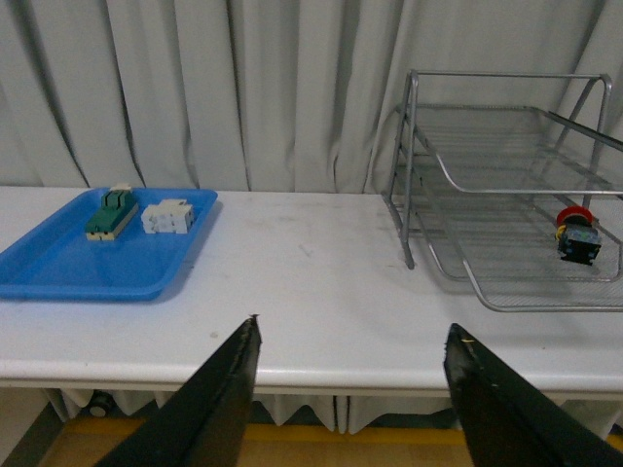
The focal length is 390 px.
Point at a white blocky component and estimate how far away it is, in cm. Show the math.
Location: (171, 216)
Edge pixels: (141, 216), (194, 216)
Apparent span = 194 - 141 = 53 px
Physical span ≈ 8.5 cm
Depth = focal length · physical span / apparent span = 390 · 8.5 / 53 = 62.5 cm
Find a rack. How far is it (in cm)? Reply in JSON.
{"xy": [451, 175], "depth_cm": 45.6}
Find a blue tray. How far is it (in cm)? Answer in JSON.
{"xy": [53, 263], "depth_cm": 58.3}
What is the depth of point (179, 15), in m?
0.620
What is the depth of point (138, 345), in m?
0.443
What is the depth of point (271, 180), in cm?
80.2
